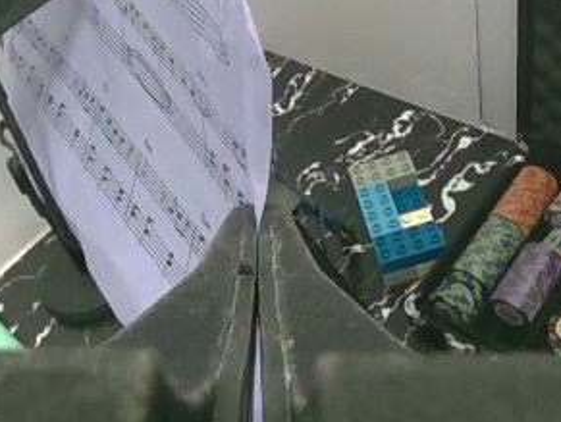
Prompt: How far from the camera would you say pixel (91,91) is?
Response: Around 22.0 cm.

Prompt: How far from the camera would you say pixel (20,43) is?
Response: Around 25.7 cm.

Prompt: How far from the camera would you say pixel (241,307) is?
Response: Around 9.6 cm.

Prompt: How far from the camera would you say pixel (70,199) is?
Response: Around 24.5 cm.

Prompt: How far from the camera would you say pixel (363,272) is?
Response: Around 75.0 cm.

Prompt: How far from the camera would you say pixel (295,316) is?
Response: Around 9.2 cm.

